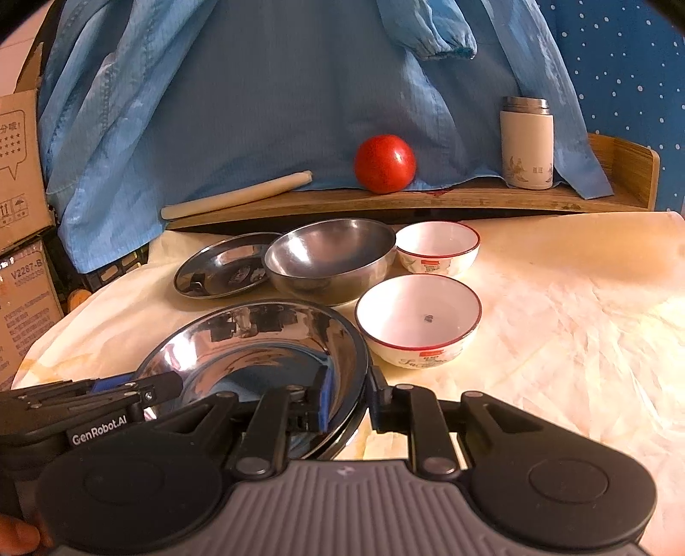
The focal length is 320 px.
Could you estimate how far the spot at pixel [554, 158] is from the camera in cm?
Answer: ~27.1 centimeters.
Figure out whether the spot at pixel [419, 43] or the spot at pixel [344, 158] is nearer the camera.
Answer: The spot at pixel [419, 43].
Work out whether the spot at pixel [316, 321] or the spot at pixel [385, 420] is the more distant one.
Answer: The spot at pixel [316, 321].
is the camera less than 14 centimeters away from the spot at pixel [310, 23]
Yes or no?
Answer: No.
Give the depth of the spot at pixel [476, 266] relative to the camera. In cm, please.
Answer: ~29.3 centimeters.
